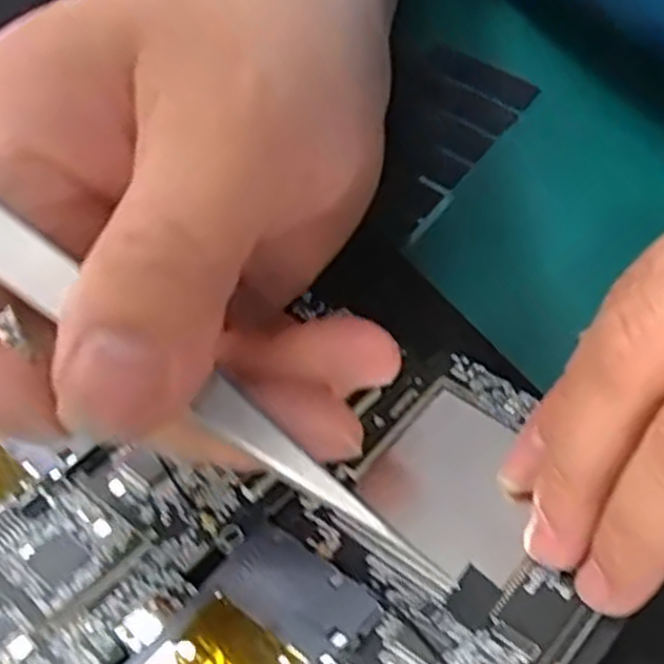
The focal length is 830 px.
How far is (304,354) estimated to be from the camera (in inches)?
6.44

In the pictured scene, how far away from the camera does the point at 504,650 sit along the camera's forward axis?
155 millimetres

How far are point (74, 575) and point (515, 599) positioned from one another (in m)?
0.09

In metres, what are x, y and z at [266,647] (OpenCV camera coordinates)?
(-0.013, 0.063, 0.160)

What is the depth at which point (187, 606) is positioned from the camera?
169mm

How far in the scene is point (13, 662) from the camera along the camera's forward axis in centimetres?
16.7

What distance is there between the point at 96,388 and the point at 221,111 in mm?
50

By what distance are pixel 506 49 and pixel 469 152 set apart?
0.134 feet

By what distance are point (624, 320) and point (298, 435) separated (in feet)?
0.20

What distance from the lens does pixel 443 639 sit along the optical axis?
0.521 feet

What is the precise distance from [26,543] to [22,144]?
0.275 ft

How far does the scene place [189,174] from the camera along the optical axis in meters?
0.14

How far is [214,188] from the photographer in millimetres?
144

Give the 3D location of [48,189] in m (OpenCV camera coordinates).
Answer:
(-0.046, -0.022, 0.154)

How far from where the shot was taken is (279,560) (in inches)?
6.71

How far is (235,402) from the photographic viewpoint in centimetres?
15.1

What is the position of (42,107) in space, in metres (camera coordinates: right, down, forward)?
(-0.045, -0.034, 0.152)
